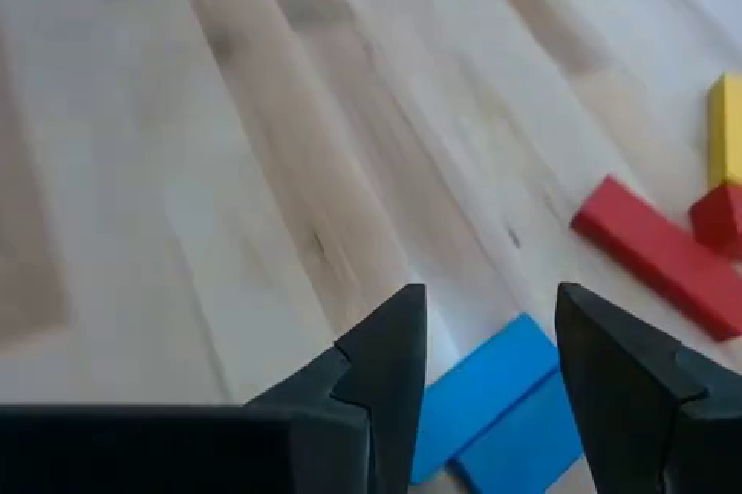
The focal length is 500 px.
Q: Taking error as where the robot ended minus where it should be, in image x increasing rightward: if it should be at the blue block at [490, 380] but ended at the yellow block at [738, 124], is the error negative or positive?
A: positive
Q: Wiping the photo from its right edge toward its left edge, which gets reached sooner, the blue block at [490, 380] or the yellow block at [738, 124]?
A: the yellow block
